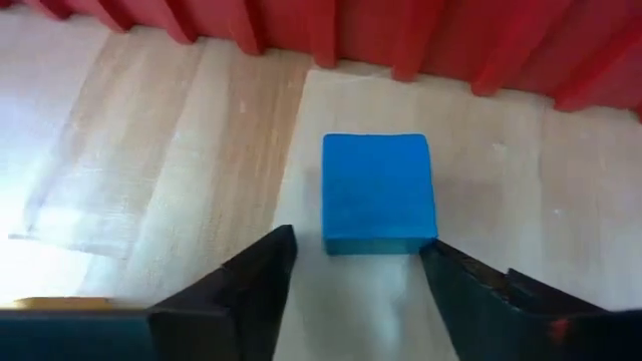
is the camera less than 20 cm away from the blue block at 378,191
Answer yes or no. Yes.
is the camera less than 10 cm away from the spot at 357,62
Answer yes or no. No.
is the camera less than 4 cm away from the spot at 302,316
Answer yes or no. No.
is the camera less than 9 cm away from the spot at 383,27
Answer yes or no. No.
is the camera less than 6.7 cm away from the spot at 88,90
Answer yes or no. No.
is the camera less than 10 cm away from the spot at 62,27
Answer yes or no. No.
